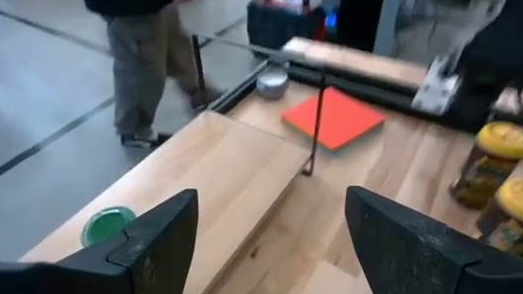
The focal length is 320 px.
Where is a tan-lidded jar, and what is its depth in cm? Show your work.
Location: (503, 145)
Edge pixels: (455, 200), (519, 125)
Span in the image = √((519 - 455)² + (200 - 125)²) = 99 px
Real span ≈ 11.5 cm
Distance = focal length × real span / span in the image = 320 × 11.5 / 99 = 37.2 cm
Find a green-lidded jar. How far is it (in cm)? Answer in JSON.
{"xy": [110, 221], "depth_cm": 26.1}
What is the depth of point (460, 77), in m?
0.494
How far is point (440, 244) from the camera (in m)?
0.065
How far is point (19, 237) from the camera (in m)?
1.432
